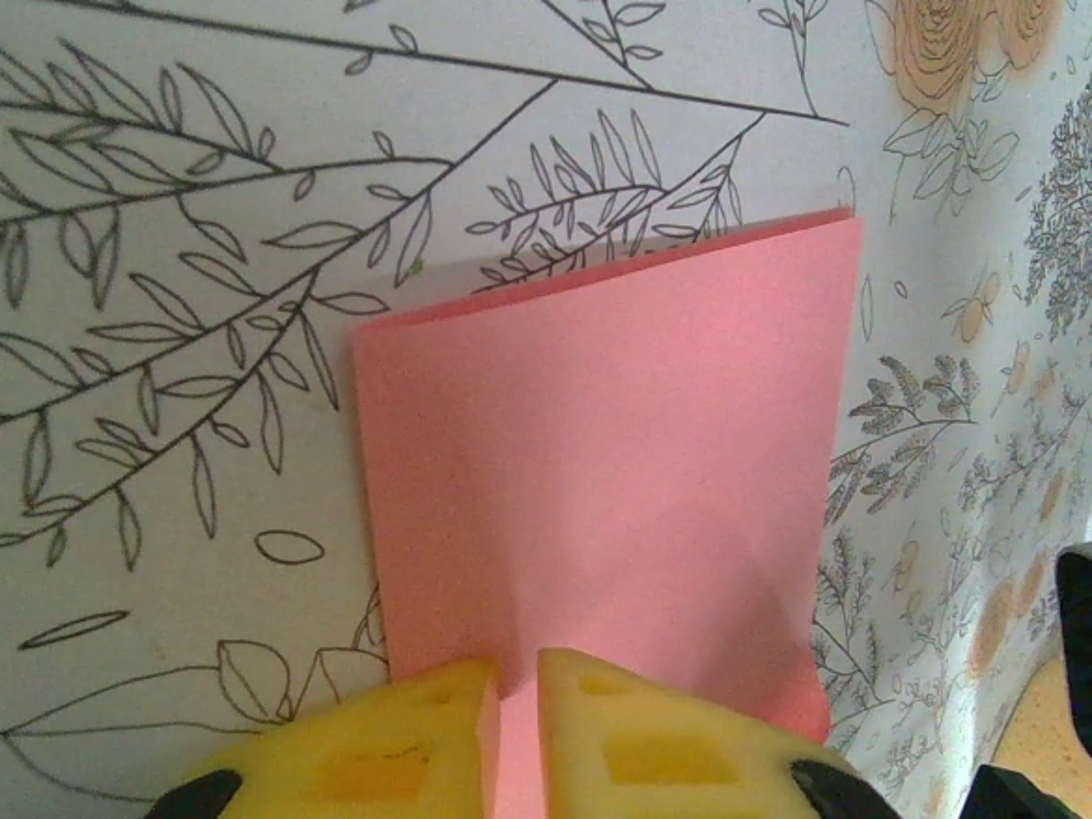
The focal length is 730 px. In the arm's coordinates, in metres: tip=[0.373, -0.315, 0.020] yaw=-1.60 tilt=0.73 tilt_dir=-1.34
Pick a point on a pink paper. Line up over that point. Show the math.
Pink paper: at (596, 446)
Going straight down, the gripper lands at: (511, 684)
Offset right in the image ≈ 0.014 m
Offset up in the image ≈ 0.029 m
Image right, in the arm's axes = (cos(yaw), sin(yaw)) = (cos(-1.60), sin(-1.60)) = (-0.029, -1.000)
Image up, in the arm's axes = (-sin(yaw), cos(yaw)) = (1.000, -0.029)
Move = offset right × image right + offset up × image up = 0.014 × (-0.029, -1.000) + 0.029 × (1.000, -0.029) = (0.029, -0.015) m
Goal = tip + move = (0.373, -0.315) + (0.029, -0.015) = (0.402, -0.330) m
Length of the move = √(0.029² + (-0.015)²) = 0.033 m
Lined up already (within 0.02 m)? 0.033 ≥ 0.02, so no
